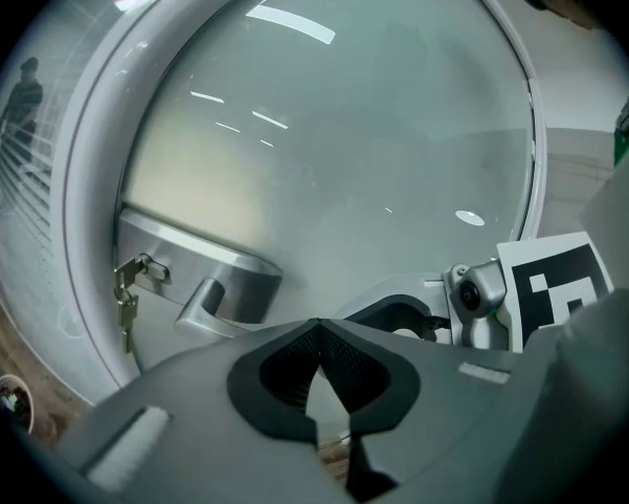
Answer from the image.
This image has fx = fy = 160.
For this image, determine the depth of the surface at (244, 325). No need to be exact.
175 mm
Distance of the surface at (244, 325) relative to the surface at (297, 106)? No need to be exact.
239 mm
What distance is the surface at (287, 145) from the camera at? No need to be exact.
120 mm
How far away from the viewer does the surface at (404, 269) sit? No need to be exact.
203 mm
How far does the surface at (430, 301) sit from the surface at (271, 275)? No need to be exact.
147 mm
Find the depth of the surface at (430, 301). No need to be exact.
101 mm
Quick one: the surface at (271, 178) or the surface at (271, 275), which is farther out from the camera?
the surface at (271, 275)
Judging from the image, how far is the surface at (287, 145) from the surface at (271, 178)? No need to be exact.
33 mm
